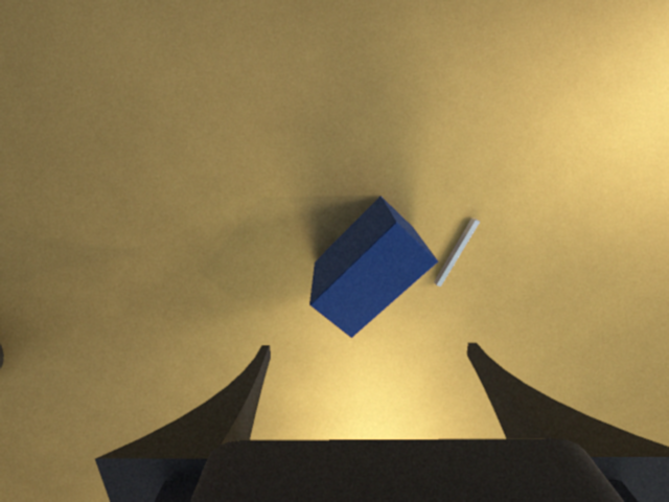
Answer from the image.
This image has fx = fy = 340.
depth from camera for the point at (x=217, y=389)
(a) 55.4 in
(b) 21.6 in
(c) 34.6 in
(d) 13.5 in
(d) 13.5 in
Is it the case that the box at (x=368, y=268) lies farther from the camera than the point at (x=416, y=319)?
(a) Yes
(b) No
(b) No
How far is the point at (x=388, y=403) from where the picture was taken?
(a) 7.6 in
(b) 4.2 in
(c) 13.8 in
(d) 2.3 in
(c) 13.8 in
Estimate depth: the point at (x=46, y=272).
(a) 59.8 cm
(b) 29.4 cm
(b) 29.4 cm
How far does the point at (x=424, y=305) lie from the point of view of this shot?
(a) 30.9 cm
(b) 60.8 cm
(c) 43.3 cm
(a) 30.9 cm
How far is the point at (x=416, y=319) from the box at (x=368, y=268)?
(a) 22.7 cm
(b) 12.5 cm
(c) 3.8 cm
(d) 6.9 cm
(b) 12.5 cm
